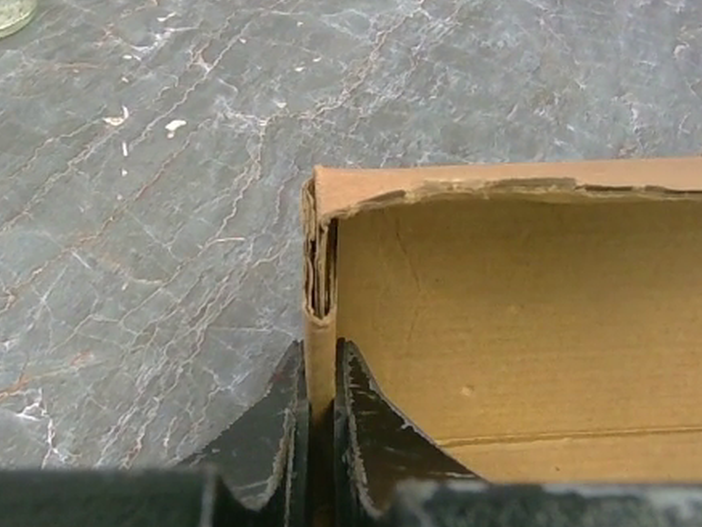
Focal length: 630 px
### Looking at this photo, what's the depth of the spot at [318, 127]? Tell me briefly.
26.7 cm from the camera.

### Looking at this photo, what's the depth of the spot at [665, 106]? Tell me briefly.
29.3 cm from the camera.

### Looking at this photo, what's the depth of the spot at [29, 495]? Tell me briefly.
3.2 cm from the camera.

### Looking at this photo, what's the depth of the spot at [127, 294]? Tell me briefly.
21.3 cm from the camera.

